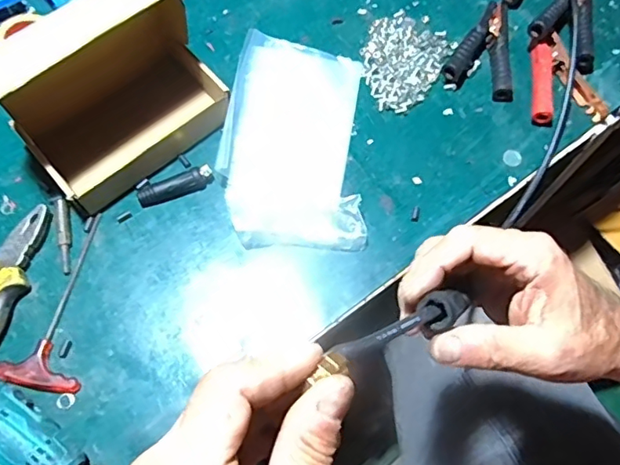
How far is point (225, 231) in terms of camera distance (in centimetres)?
57.0

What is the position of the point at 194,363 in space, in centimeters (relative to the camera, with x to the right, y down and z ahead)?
(-11.1, 12.5, 52.2)

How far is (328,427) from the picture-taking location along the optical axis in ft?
0.731

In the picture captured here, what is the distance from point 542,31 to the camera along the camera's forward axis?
0.621 m

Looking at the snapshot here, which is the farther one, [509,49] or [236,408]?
[509,49]

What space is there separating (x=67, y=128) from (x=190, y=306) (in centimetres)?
27.0

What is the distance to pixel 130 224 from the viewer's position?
57.1 cm

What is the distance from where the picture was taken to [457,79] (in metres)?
0.632

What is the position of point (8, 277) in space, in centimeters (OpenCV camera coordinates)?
(-29.1, 4.3, 52.0)

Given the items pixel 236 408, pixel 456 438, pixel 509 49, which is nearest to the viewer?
pixel 236 408

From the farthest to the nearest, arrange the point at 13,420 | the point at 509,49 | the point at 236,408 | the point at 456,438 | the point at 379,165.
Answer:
the point at 509,49 → the point at 379,165 → the point at 456,438 → the point at 13,420 → the point at 236,408

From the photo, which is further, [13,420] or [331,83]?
[331,83]

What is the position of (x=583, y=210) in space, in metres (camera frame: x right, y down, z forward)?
(0.531, -0.043, 1.027)

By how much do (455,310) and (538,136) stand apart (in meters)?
0.410

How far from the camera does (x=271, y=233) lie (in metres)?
0.562

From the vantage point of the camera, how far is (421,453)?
55.7 centimetres

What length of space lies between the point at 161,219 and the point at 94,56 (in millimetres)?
208

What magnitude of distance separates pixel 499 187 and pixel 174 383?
40.0cm

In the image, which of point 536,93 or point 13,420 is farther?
point 536,93

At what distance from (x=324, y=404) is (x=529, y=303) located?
14.4 cm

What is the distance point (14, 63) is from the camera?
45.1cm

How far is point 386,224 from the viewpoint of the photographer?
1.889ft

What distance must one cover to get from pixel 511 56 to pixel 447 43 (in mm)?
83
